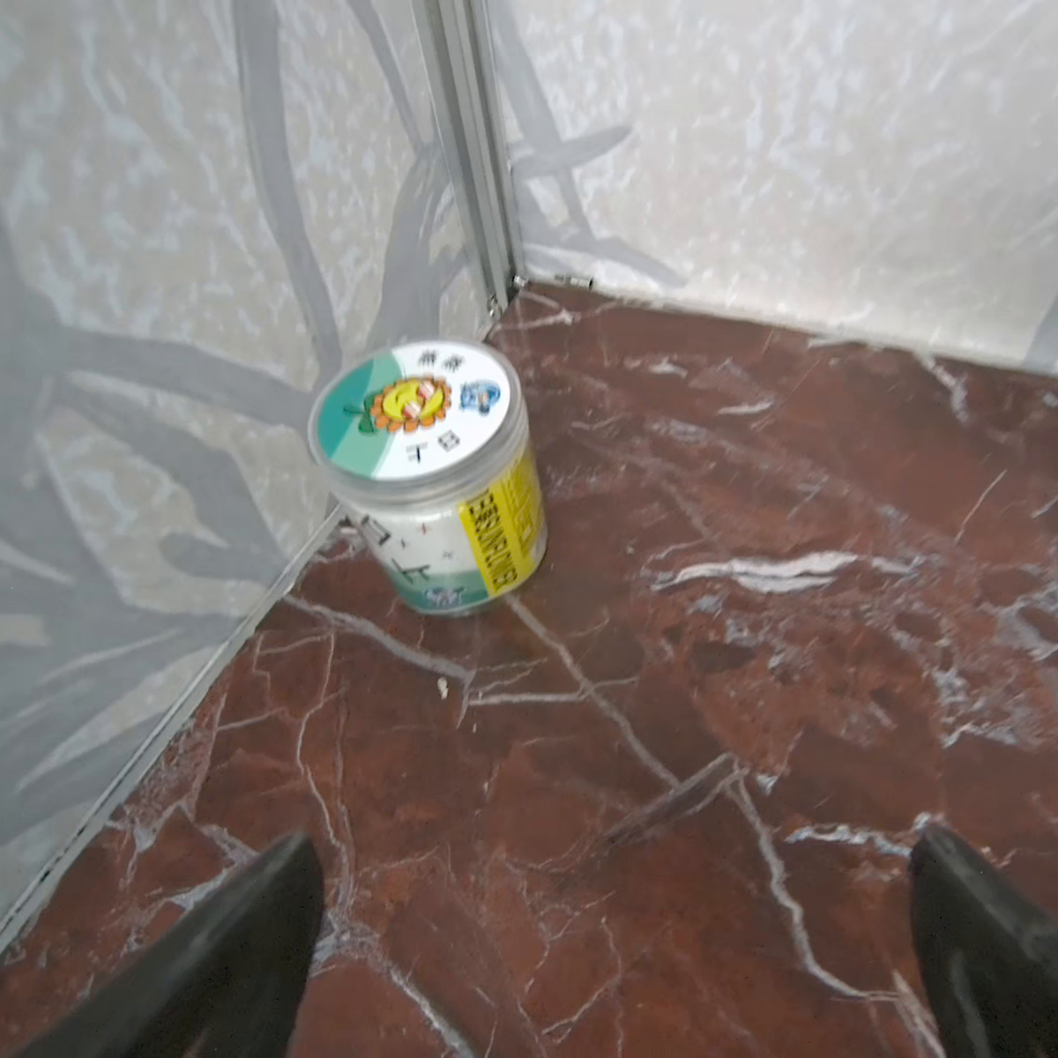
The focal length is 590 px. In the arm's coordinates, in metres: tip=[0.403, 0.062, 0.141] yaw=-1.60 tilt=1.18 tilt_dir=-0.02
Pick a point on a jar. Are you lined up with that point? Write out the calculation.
Jar: at (426, 475)
Going straight down, the gripper lands at: (622, 967)
Offset right in the image: about -0.069 m
Offset up in the image: about 0.128 m
Image right, in the arm's axes = (cos(yaw), sin(yaw)) = (cos(-1.60), sin(-1.60)) = (-0.029, -1.000)
Image up, in the arm's axes = (-sin(yaw), cos(yaw)) = (1.000, -0.029)
Move = offset right * image right + offset up * image up = -0.069 * (-0.029, -1.000) + 0.128 * (1.000, -0.029) = (0.130, 0.065) m
Target = tip + move = (0.403, 0.062) + (0.130, 0.065) = (0.533, 0.127) m
Length of the move = sqrt(0.130^2 + 0.065^2) = 0.145 m
Lined up (within 0.02 m)? 0.145 >= 0.02, so no
